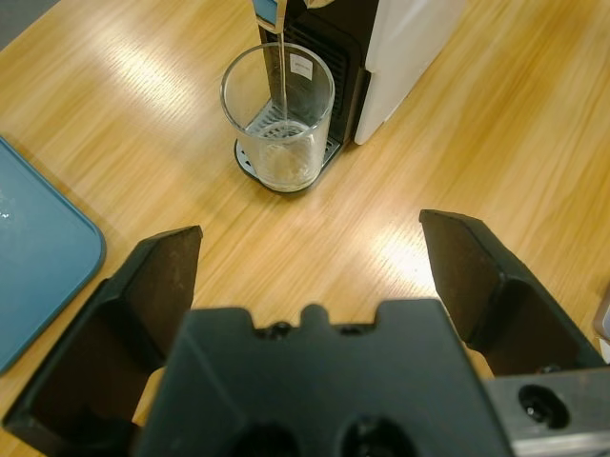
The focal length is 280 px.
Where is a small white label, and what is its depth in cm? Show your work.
Pixel: (298, 66)
Edge pixels: (290, 61), (312, 71)
Apparent size = sqrt((312 - 290)**2 + (71 - 61)**2) = 24 px
True size ~ 1.7 cm
Distance = focal length * true size / apparent size = 280 * 1.7 / 24 = 19.8 cm
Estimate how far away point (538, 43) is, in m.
0.328
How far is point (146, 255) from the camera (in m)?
0.089
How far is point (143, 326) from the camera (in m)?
0.082
